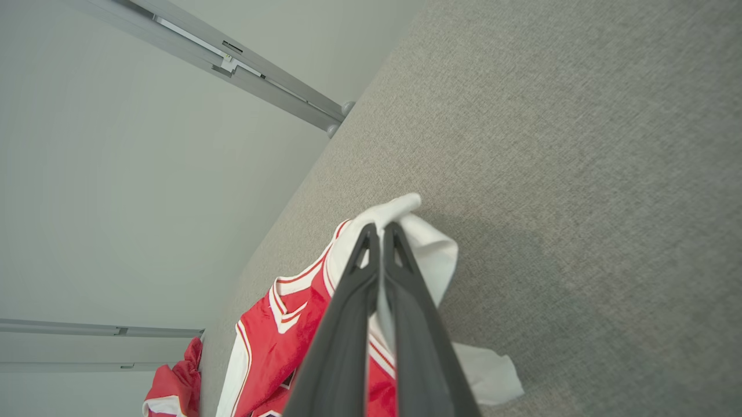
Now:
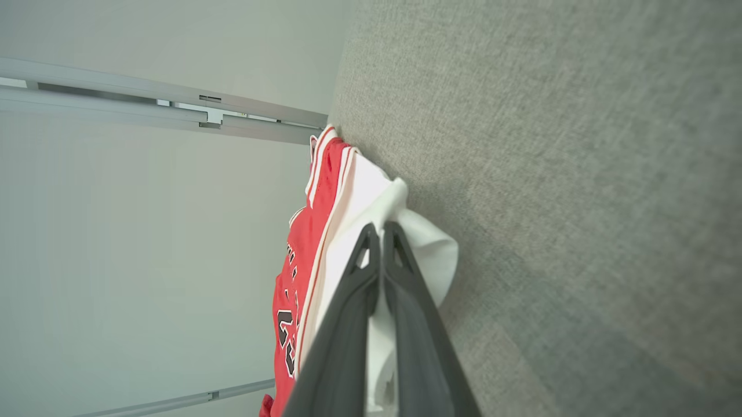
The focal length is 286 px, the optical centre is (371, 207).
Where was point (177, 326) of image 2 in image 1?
[110, 251]
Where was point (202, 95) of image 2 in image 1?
[225, 41]
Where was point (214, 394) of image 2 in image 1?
[123, 329]
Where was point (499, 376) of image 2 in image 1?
[449, 318]
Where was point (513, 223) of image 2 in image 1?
[483, 233]
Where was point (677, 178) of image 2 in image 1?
[569, 231]
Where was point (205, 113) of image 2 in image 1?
[221, 58]
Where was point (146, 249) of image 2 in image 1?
[107, 165]
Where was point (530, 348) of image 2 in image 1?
[473, 302]
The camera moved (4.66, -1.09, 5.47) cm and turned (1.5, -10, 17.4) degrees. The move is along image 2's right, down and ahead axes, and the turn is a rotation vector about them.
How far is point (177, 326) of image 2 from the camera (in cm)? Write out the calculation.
Match in image 1: (110, 251)
Lens distortion: too large to triangulate
Depth by eye ≈ 75.2 cm
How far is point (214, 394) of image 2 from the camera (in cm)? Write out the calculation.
Match in image 1: (123, 329)
Lens distortion: too large to triangulate
Depth by eye ≈ 98.0 cm
